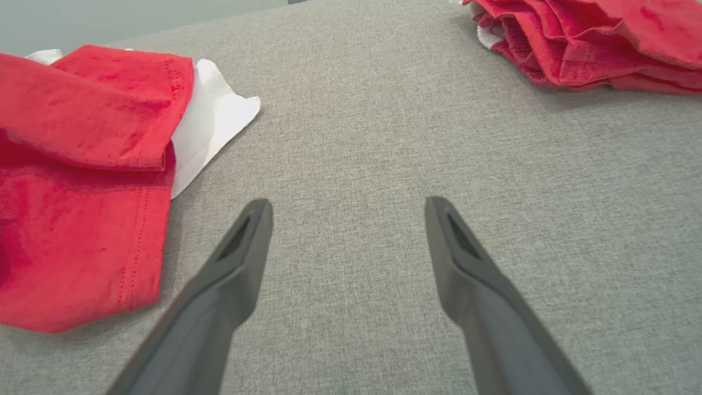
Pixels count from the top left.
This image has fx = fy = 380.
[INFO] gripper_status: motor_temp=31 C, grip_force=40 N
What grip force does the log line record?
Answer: The log line records a grip force of 40 N.
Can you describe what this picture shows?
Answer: Two open gripper fingers are above a grey textured surface, with folded red cloth and some white material at the left and the top right.
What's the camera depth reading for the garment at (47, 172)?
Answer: 8.5 in
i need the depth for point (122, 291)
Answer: 7.2 in
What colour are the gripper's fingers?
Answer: Dark grey
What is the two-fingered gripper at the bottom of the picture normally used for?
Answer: Grasping and holding objects
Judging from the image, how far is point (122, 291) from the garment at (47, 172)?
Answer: 3.8 in
